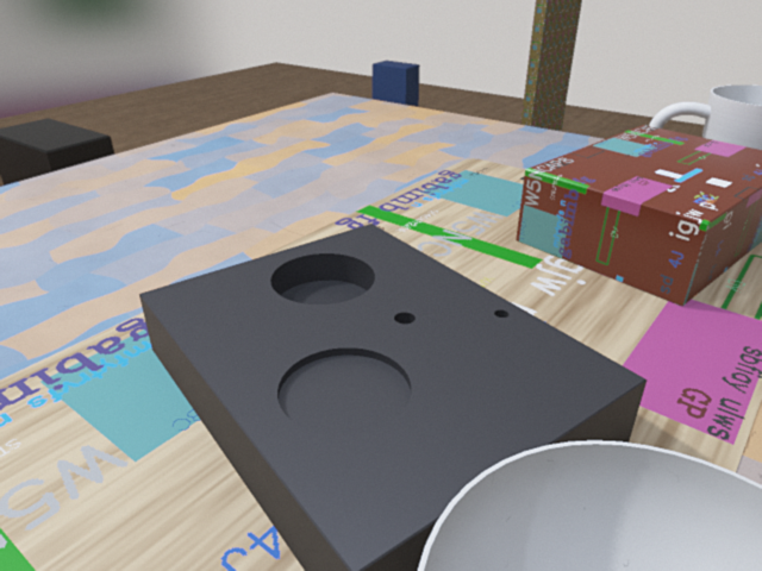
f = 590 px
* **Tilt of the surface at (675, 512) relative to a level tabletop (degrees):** 66 deg
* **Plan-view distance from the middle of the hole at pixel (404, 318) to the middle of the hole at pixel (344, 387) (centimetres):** 5 centimetres
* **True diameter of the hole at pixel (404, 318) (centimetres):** 1 centimetre
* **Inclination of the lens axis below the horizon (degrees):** 30 deg
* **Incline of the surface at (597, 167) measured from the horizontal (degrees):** 0 deg
